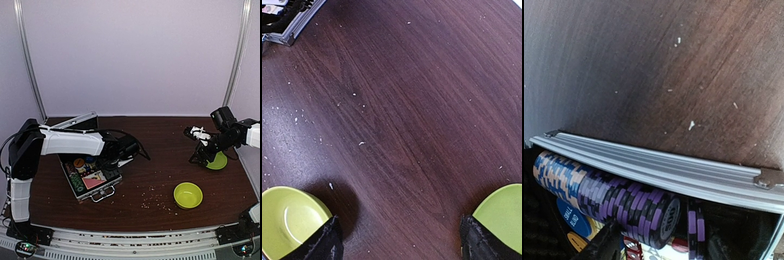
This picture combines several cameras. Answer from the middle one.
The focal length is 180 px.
the depth at the smooth lime-green bowl at (x=282, y=222)? Use cm. It's 20 cm away.
How far is the surface at (x=361, y=219) to the smooth lime-green bowl at (x=282, y=222)? Use cm. I'd say 11 cm.
depth of the lime-green plate at (x=512, y=216)
Use cm. It's roughly 21 cm from the lens.
Guess how far the surface at (x=361, y=219) is from the lens. Use cm. 21 cm, roughly.
Compute the norm of the vector from the lime-green plate at (x=512, y=216) to the surface at (x=271, y=212). Use cm. Looks like 33 cm.
What's the camera depth reading for the surface at (x=279, y=58)? Use cm. Roughly 25 cm from the viewpoint.
How far is the surface at (x=363, y=51) located from the surface at (x=279, y=58)? Use cm. My estimate is 15 cm.
I want to know how far the surface at (x=271, y=212) is from the camera. Use cm. The depth is 19 cm.
